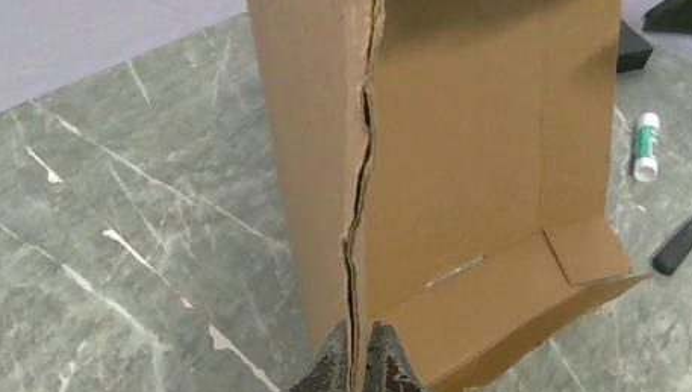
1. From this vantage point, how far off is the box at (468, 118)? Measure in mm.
Approx. 425 mm.
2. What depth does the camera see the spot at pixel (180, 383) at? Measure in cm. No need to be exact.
Approx. 40 cm.
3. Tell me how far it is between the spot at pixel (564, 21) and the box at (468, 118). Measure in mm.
Approx. 91 mm.
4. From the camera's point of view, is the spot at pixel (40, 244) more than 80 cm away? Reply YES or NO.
NO.
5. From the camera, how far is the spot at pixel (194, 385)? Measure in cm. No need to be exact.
Approx. 40 cm.
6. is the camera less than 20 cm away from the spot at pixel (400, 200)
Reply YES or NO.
NO.
